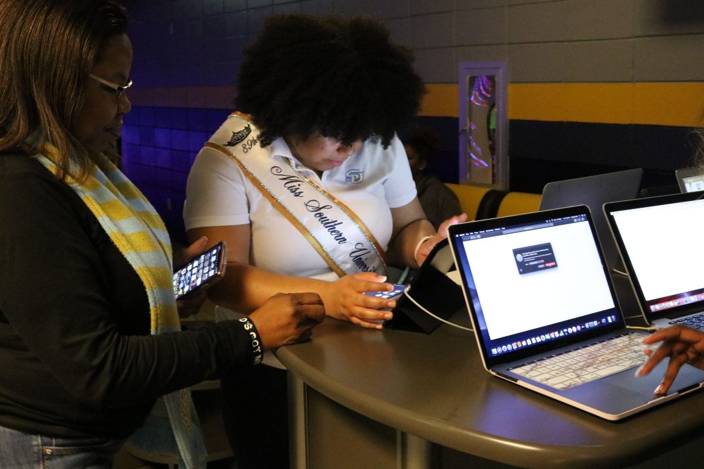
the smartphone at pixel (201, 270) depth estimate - 183cm
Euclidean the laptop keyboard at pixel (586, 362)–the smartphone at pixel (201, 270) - 62cm
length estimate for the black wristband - 7cm
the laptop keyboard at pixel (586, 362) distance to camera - 166cm
